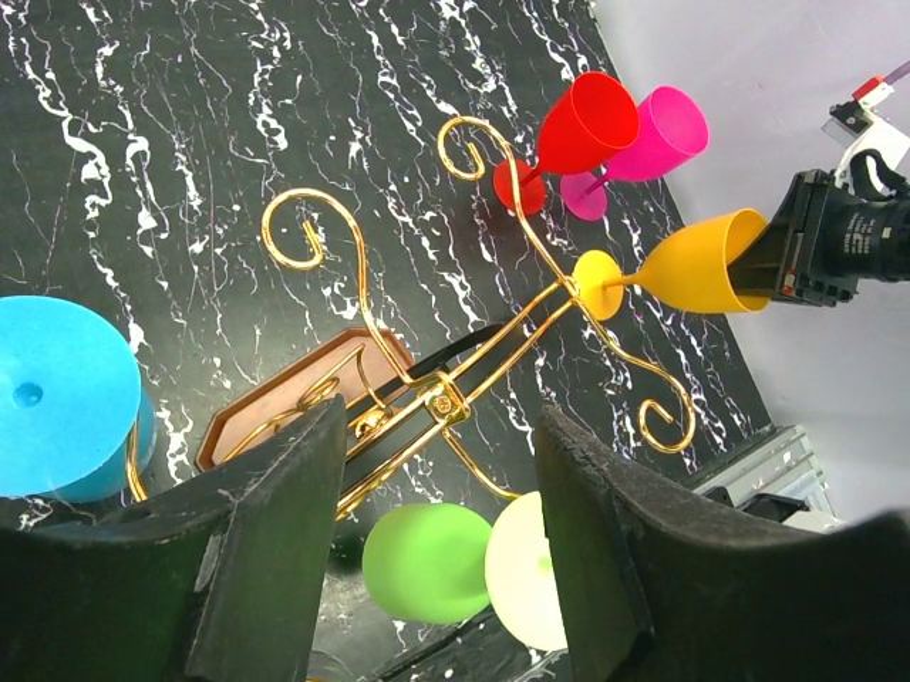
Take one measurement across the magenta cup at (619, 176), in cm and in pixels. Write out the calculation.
Physical size ≈ 18.4 cm
Opposite edges: (578, 216), (696, 103)
Size in pixels = √((696 − 578)² + (216 − 103)²) = 163 px
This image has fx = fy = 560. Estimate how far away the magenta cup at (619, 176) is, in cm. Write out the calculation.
Distance from the camera = focal length × physical size ÷ size in pixels = 560 × 18.4 ÷ 163 = 63.2 cm
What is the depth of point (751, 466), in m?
0.739
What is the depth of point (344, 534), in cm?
50.4
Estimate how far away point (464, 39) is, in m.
0.715
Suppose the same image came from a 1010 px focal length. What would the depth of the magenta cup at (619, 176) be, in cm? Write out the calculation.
Distance from the camera = focal length × physical size ÷ size in pixels = 1010 × 18.4 ÷ 163 = 114.0 cm
